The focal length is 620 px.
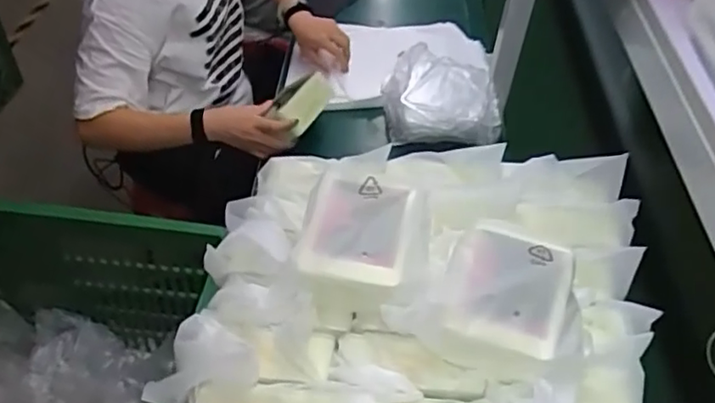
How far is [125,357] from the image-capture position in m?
1.023

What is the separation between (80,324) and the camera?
1017 mm

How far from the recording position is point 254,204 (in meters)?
0.702

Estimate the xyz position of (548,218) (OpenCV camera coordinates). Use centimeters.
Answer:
(22.2, 2.0, 71.9)

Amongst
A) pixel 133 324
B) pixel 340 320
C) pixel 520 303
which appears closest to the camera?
pixel 520 303

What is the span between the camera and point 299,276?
1.993 feet

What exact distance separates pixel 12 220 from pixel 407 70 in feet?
2.154

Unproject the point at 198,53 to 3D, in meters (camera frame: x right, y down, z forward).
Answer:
(-0.291, -0.269, 1.131)

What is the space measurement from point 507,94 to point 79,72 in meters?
0.768

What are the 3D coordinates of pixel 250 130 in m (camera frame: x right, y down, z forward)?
(-0.175, -0.115, 1.007)

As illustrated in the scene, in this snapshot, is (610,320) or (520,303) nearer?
(520,303)

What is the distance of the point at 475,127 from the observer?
1.048 meters

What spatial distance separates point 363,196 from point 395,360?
0.174 m

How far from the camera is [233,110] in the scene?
1005 millimetres

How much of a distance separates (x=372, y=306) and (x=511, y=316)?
0.134m

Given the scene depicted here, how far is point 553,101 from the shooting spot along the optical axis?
1.083 metres

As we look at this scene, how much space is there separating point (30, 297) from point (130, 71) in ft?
1.315

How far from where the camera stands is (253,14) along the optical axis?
5.344 ft

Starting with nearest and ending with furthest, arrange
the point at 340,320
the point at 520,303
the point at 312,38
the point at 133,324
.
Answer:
the point at 520,303 < the point at 340,320 < the point at 133,324 < the point at 312,38

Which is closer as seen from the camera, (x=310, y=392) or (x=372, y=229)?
(x=310, y=392)

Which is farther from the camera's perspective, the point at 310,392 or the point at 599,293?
the point at 599,293

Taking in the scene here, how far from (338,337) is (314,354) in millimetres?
32

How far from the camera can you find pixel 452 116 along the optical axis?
1043 mm
